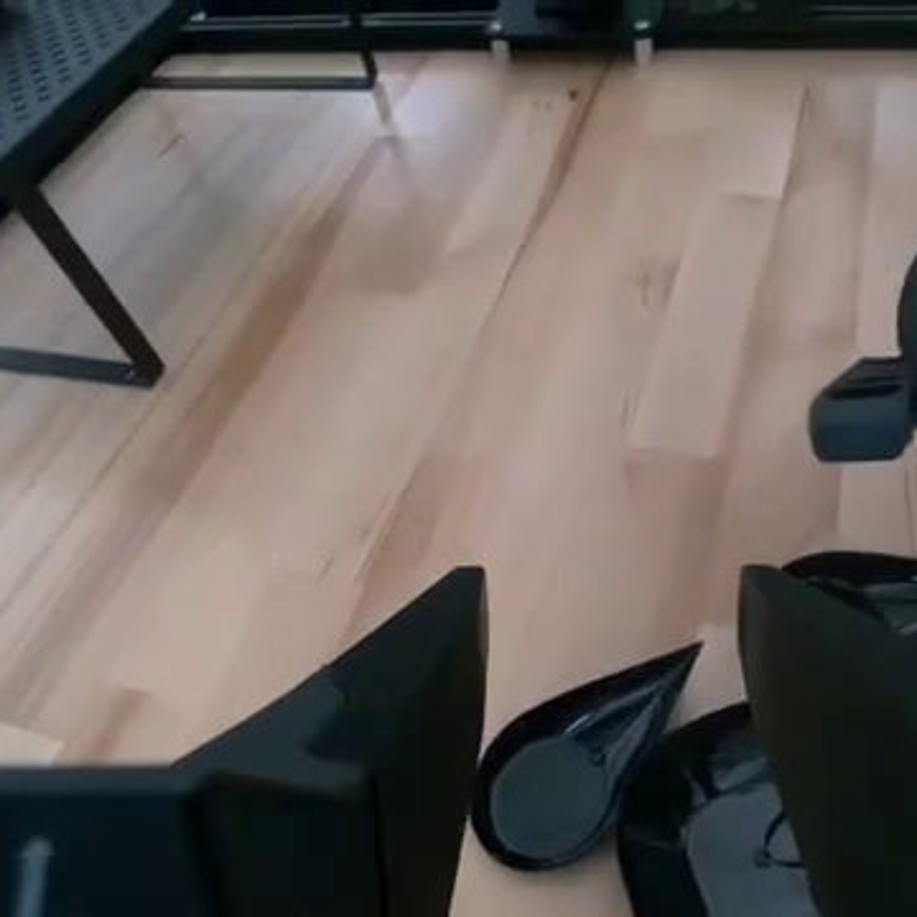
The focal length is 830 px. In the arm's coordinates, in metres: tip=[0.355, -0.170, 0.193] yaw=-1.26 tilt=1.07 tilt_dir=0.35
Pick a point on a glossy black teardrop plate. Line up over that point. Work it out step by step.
Glossy black teardrop plate: at (564, 755)
Spot straight below the gripper: below the picture
Offset right in the picture ≈ -0.020 m
Offset up in the picture ≈ 0.056 m
Picture right, in the arm's axes = (cos(yaw), sin(yaw)) = (cos(-1.26), sin(-1.26)) = (0.306, -0.952)
Picture up, in the arm's axes = (-sin(yaw), cos(yaw)) = (0.952, 0.306)
Move = offset right · picture right + offset up · picture up = -0.020 · (0.306, -0.952) + 0.056 · (0.952, 0.306) = (0.047, 0.036) m
Target = tip + move = (0.355, -0.170) + (0.047, 0.036) = (0.402, -0.134) m
Distance to move = √(0.047² + 0.036²) = 0.059 m
Lined up before the move (within 0.02 m)? 0.059 ≥ 0.02, so no
